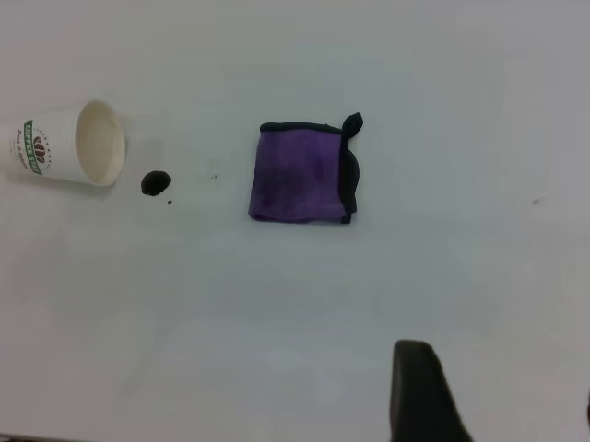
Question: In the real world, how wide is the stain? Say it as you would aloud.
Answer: Three centimetres.

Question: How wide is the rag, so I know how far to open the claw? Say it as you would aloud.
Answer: Eleven centimetres.

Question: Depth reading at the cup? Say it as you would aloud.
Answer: Fifty-six centimetres.

